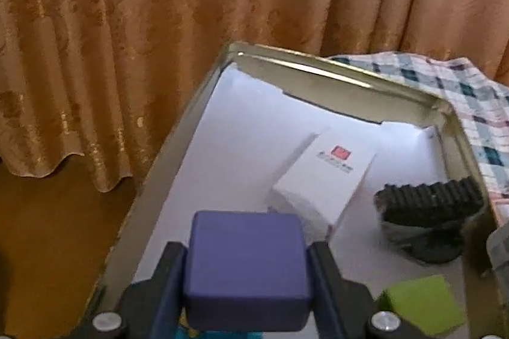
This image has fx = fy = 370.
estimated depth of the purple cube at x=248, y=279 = 10.2 cm.
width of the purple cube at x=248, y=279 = 3.6 cm.
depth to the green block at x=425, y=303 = 15.2 cm.
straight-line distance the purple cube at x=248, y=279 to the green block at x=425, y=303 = 10.5 cm.
